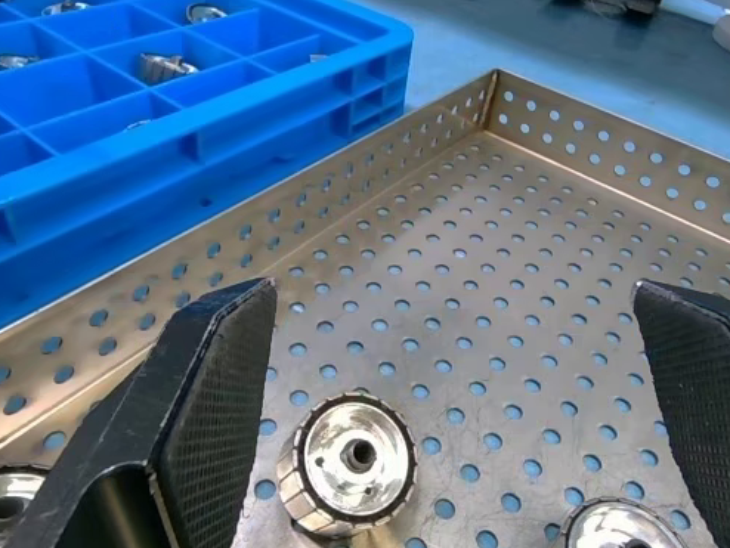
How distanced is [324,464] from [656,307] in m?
0.099

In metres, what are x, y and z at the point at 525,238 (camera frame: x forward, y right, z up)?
(0.281, 0.079, 0.017)

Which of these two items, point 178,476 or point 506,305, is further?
point 506,305

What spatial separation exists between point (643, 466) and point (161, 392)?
0.184 meters

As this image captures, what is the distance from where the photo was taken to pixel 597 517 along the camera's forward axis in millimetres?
158

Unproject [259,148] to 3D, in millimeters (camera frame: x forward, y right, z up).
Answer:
(251, -46, 55)

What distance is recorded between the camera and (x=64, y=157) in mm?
195

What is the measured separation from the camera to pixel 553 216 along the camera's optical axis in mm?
297

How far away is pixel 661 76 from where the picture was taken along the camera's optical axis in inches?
17.68

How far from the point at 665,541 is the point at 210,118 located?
0.201m

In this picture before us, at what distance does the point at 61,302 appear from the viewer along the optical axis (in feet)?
0.580

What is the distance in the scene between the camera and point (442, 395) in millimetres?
211

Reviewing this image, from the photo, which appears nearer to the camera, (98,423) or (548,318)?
(98,423)

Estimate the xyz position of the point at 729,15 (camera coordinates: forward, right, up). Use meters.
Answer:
(0.535, 0.358, 0.254)

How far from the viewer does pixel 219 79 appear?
29.0 cm

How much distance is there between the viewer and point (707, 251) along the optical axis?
290mm

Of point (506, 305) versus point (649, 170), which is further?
point (649, 170)

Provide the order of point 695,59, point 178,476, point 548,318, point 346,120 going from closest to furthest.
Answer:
point 178,476
point 548,318
point 346,120
point 695,59

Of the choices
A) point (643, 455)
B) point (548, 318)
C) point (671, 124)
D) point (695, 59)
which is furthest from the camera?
point (695, 59)

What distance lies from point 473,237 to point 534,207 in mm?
45

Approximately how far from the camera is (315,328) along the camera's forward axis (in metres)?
0.227

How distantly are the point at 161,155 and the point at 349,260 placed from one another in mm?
88

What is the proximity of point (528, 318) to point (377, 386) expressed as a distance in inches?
3.00
